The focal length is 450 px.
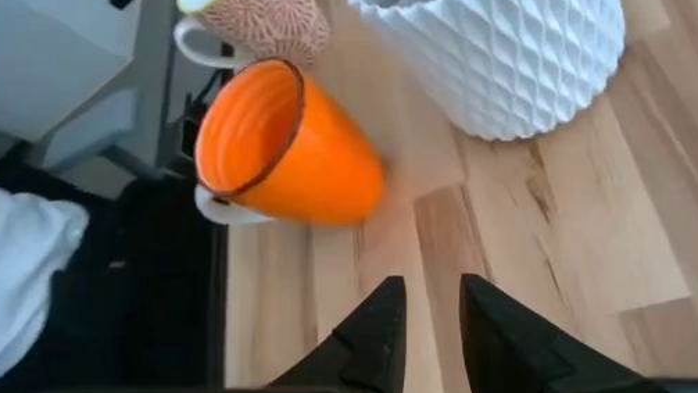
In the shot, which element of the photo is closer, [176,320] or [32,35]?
[176,320]

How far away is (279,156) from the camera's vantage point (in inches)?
9.30

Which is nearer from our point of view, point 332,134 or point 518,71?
point 518,71

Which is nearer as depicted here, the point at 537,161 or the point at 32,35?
the point at 537,161

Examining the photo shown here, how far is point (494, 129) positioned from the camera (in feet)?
0.847

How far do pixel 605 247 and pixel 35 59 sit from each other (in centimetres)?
344.2

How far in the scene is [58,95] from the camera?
3079mm

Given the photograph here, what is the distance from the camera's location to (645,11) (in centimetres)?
24.9

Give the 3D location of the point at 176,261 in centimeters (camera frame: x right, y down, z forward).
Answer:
(-16.4, 6.3, 44.6)

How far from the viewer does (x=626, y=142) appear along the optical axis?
231 mm

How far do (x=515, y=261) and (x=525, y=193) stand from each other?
0.041 meters

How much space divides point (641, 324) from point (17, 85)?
359.3 cm

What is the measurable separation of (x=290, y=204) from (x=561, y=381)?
21.5cm

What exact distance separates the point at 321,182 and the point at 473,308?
18.3 centimetres

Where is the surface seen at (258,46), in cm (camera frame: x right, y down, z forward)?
(-7.4, -12.4, 38.8)

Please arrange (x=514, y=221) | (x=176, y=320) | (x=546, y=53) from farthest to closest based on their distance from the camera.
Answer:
(x=176, y=320), (x=514, y=221), (x=546, y=53)

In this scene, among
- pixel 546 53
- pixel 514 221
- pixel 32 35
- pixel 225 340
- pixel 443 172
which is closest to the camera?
pixel 546 53

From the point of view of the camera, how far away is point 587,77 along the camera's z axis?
22.4 centimetres

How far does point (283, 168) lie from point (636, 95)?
196mm

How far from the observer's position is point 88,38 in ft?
9.543

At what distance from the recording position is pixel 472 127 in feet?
0.871

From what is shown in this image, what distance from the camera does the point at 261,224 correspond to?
389 mm

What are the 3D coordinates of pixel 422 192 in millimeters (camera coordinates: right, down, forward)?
(50, -3, 301)
